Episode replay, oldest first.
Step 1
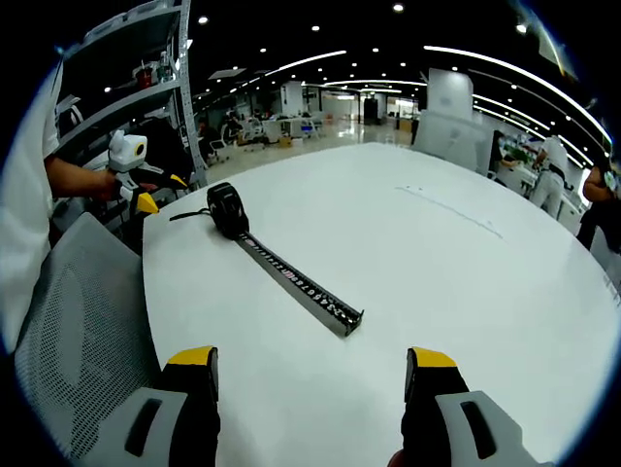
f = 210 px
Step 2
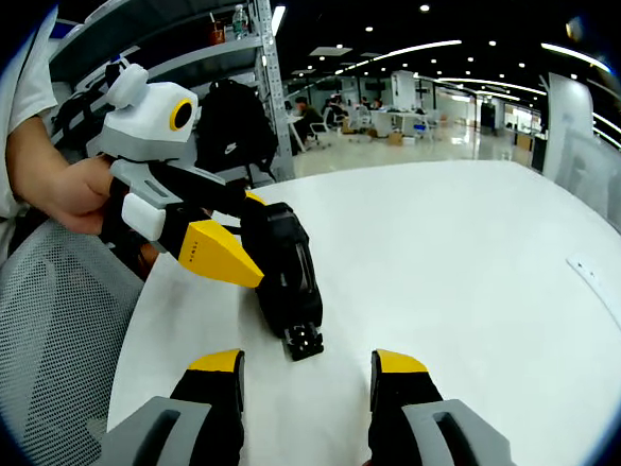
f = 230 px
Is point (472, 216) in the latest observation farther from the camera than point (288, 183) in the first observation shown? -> no
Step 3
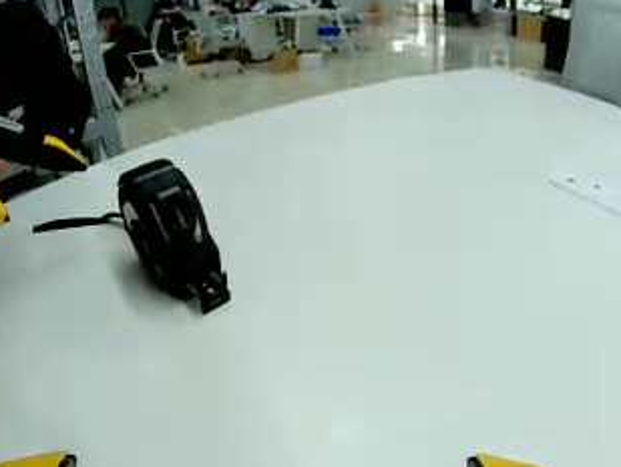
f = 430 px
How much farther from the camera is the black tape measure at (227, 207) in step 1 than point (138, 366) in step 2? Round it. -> 0.19 m
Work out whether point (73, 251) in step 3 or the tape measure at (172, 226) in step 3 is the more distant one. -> point (73, 251) in step 3
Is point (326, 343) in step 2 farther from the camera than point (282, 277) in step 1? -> no
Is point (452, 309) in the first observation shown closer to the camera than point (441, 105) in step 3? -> yes
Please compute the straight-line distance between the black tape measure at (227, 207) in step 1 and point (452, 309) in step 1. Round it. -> 0.36 m
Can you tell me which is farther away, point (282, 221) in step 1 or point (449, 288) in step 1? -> point (282, 221) in step 1
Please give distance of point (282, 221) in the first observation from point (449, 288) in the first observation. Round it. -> 0.28 m
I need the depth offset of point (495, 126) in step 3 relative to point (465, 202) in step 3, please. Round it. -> 0.16 m
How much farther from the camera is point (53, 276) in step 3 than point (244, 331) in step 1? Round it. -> 0.14 m
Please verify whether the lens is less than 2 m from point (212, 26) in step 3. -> no
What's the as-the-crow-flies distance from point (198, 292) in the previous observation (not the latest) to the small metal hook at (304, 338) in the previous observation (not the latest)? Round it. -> 0.15 m
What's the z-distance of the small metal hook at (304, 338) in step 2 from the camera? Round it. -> 0.15 m
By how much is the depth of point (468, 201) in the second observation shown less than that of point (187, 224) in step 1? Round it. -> 0.08 m
